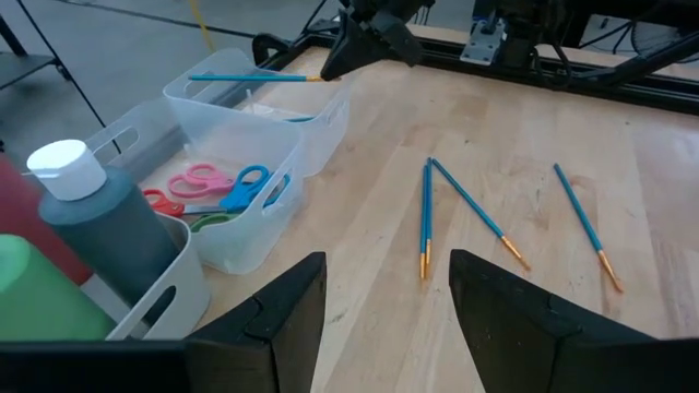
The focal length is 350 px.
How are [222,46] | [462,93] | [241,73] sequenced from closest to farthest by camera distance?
[241,73], [462,93], [222,46]

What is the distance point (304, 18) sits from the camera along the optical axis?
3123 mm

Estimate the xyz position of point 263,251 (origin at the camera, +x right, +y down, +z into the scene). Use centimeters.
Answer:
(-8.2, 4.8, 32.9)

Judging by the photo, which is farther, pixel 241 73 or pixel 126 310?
pixel 241 73

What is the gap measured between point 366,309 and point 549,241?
7.72 inches

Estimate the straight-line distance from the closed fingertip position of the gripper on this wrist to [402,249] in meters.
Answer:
0.239

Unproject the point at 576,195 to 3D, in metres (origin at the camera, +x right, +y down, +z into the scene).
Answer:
(0.250, -0.005, 0.392)

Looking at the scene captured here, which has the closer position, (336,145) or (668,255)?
(668,255)

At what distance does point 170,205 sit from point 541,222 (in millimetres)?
385

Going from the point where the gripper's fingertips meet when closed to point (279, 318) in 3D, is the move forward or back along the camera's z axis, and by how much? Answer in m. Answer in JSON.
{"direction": "back", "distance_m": 0.045}

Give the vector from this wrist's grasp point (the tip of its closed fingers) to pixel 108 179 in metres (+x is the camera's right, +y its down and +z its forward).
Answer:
(-0.151, -0.031, 0.094)

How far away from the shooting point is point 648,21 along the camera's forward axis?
69.0 cm

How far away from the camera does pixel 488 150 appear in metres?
0.449

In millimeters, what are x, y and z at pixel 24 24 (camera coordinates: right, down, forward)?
(-2767, -1483, 2969)

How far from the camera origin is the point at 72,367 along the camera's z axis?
0.036 meters

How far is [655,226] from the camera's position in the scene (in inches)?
14.14

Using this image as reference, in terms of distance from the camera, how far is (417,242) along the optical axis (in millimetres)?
349

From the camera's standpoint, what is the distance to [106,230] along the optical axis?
7.86 inches

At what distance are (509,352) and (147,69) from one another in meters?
2.969

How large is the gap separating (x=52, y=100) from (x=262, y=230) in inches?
106.25

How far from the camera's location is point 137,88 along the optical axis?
2.287 meters

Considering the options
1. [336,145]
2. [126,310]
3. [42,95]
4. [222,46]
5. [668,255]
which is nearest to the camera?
[126,310]

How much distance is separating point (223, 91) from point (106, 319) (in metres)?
0.349

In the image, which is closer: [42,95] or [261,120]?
[261,120]

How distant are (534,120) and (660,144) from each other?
15.5 centimetres

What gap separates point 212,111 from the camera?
37.9cm

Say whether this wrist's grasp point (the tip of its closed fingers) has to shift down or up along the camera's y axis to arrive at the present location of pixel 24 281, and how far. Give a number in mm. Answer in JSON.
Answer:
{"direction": "down", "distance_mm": 20}
